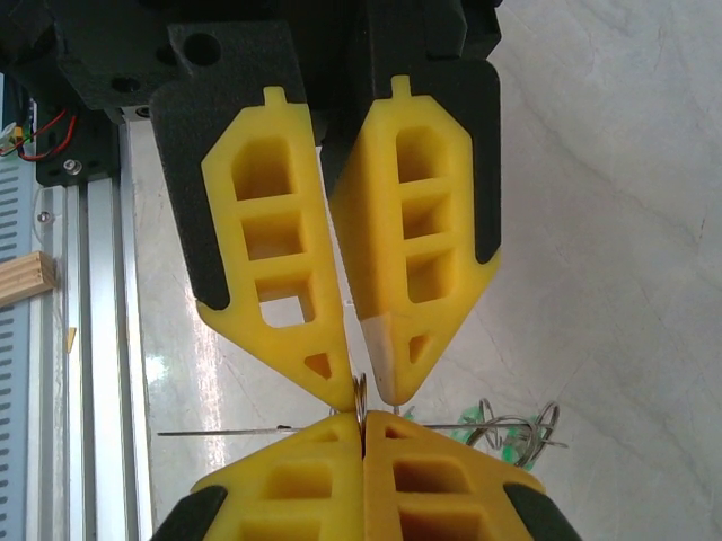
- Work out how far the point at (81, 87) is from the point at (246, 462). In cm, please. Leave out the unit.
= 8.3
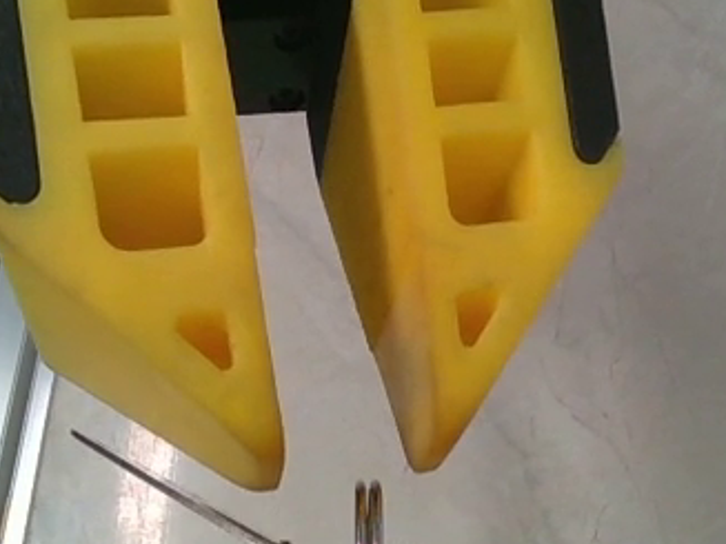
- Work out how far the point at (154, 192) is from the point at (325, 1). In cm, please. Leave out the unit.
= 5.4
